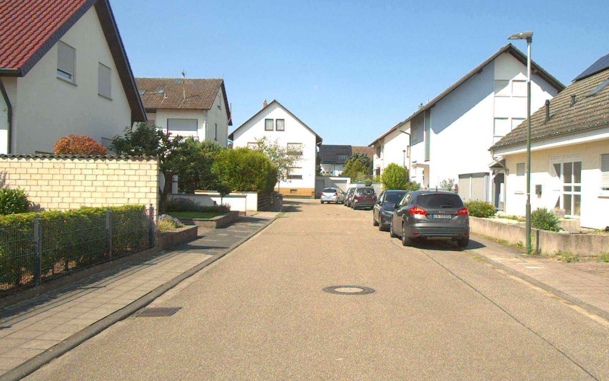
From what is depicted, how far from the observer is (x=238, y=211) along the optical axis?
29034 millimetres

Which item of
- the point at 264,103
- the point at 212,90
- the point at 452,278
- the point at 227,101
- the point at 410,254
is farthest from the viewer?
the point at 264,103

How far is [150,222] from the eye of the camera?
13.1 m

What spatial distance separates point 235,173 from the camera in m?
34.9

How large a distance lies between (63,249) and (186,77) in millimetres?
39293

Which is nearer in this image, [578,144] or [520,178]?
[578,144]

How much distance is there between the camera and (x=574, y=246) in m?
12.9

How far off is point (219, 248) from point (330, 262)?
362 cm

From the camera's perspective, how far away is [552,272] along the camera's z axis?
10804 mm

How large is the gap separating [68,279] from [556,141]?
17086 mm

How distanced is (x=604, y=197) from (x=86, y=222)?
50.0 feet

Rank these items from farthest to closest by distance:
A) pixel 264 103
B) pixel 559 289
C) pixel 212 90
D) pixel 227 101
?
pixel 264 103, pixel 227 101, pixel 212 90, pixel 559 289

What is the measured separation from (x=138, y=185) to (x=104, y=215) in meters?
2.47

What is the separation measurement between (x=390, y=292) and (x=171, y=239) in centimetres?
720

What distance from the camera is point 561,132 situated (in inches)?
764

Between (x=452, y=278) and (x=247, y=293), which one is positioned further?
(x=452, y=278)

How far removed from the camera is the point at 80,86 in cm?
2056

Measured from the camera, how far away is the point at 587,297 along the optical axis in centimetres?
836

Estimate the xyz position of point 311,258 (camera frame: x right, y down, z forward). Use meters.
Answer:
(0.15, 1.41, 12.45)

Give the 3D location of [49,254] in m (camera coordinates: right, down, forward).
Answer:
(-3.88, 0.93, 8.70)

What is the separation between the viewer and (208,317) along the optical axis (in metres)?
7.07

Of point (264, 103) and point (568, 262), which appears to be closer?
point (568, 262)

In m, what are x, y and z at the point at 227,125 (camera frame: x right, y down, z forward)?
(-7.53, -6.02, 55.44)
